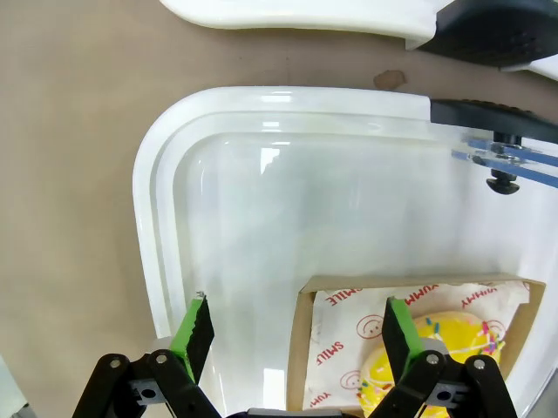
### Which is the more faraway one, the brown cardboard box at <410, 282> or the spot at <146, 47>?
the brown cardboard box at <410, 282>

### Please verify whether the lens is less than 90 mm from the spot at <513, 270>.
no

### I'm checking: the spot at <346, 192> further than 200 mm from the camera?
no

